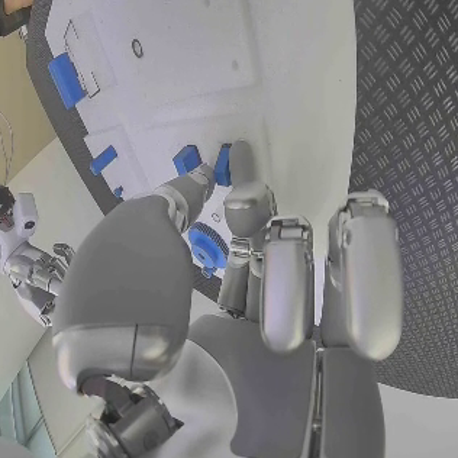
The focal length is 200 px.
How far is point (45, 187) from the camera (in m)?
1.24
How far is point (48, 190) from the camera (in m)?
1.25
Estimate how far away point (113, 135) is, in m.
0.21
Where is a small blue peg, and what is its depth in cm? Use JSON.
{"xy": [190, 158], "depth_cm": 14.4}
